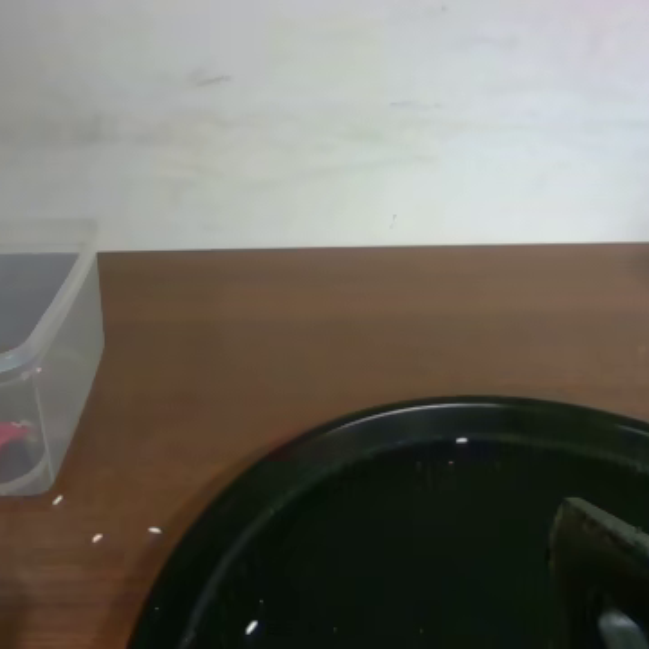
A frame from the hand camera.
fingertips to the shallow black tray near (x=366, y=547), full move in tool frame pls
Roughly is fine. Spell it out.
Right by five centimetres, down by fifteen centimetres, forward by fourteen centimetres
